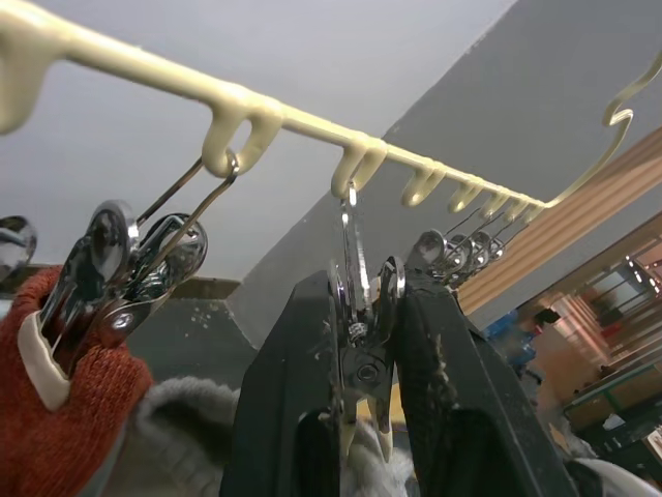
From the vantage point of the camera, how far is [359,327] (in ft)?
0.29

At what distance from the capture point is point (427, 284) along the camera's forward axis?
8.8 centimetres

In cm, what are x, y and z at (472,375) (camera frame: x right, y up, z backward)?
(2.2, -2.0, -6.3)

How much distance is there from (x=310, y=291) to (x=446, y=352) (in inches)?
1.19

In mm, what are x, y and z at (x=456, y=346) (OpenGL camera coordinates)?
(21, -17, -68)

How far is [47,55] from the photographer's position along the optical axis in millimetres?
60

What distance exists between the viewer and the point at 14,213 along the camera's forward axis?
770 millimetres

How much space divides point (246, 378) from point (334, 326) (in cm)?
1.7

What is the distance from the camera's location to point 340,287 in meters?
0.09

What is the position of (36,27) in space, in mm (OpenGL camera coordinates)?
(-41, 31, -57)

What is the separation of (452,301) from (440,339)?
0.044 ft

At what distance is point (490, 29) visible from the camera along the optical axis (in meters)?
0.92

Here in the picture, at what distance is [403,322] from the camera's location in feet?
0.27

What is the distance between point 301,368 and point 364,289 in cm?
3.1

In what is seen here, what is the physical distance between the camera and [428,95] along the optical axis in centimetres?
97.3

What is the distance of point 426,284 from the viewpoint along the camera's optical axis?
88mm

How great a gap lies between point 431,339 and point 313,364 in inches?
0.82
